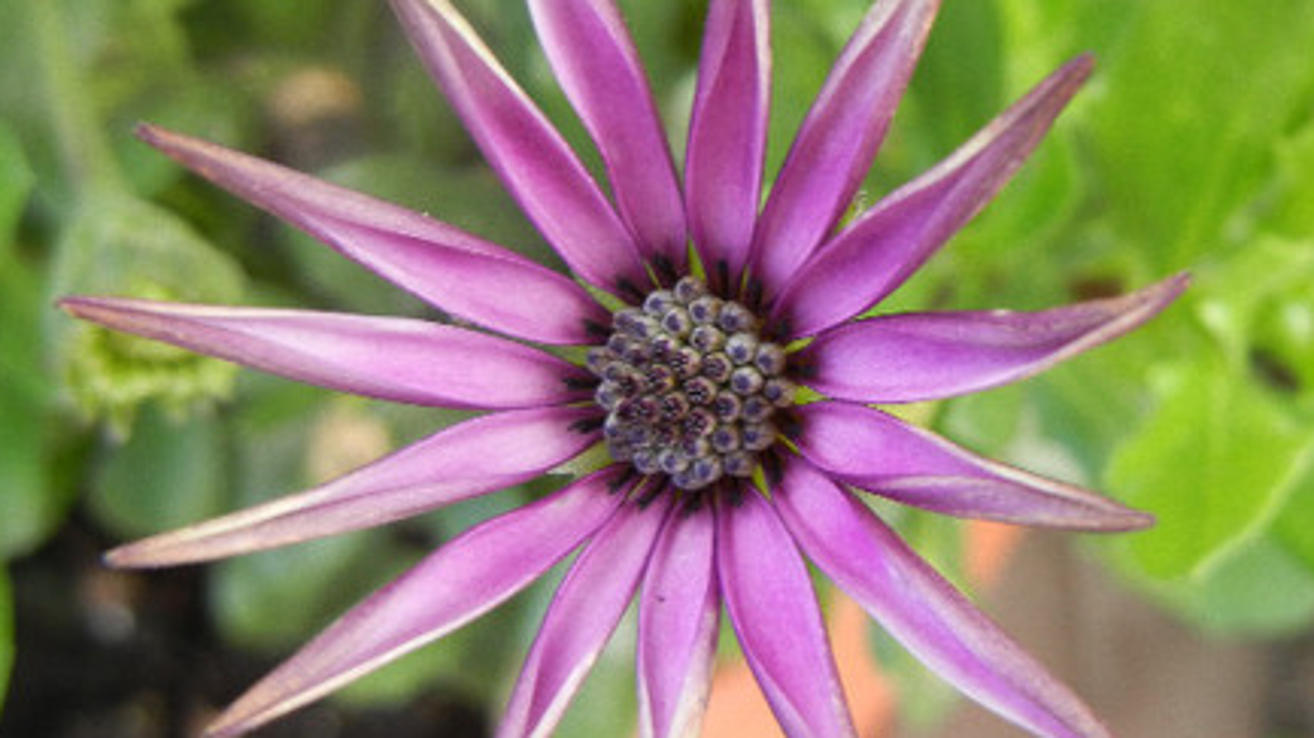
Compared to the pointed petal @ <350, 353>, how much farther from the lens is the spot at pixel <1206, 469>? (Unit: m) Roughly is fine.
Answer: 0.04 meters
depth from camera for the purple flower @ <666, 372>
[1] 0.17 meters [2] 0.35 meters
Answer: 1
I'm trying to figure out if the spot at pixel <623, 481> or the spot at pixel <80, 709> is closer to the camera. Which?
[1] the spot at pixel <623, 481> [2] the spot at pixel <80, 709>
Answer: 1
Along the viewing direction, how far away is the spot at pixel <1230, 44>?
[1] 0.13 meters [2] 0.30 meters [3] 0.20 meters [4] 0.08 meters
Answer: 3
